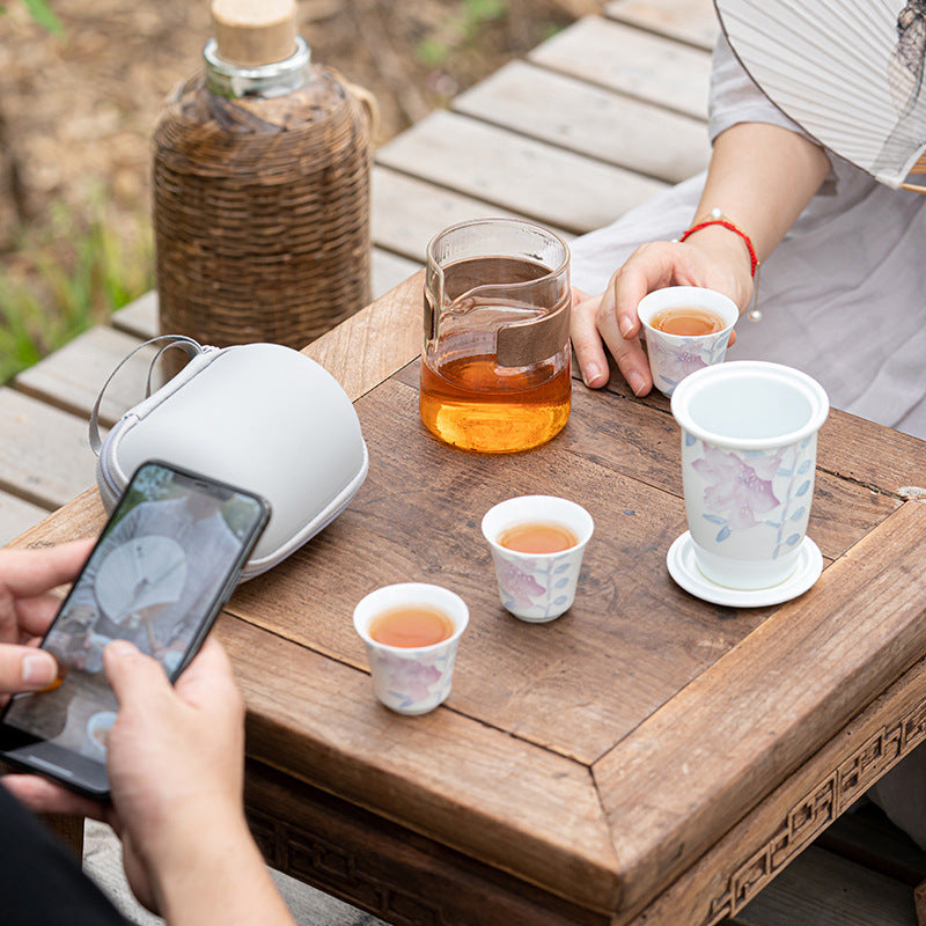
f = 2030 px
Depth-wise, the beaded bracelet at (747, 241) or the small white teacup at (748, 469): which comes first? Reply in plain English.
Answer: Should be the small white teacup.
Depth-wise, pixel (310, 174) or the porcelain saucer: which comes first? Reply in plain English.
Answer: Should be the porcelain saucer.
Depth-wise, pixel (48, 404) or pixel (869, 509): which comes first? Reply in plain English.
Answer: Should be pixel (869, 509).
Can you tell how far the glass tea pitcher is from the camera? (in millimeters) Reply in plain English.
Answer: Maybe 1037 millimetres.
Give me the range from the camera to the white travel tea case. (in millimeters) Reply in plain English.
Answer: I'd estimate 947 millimetres.
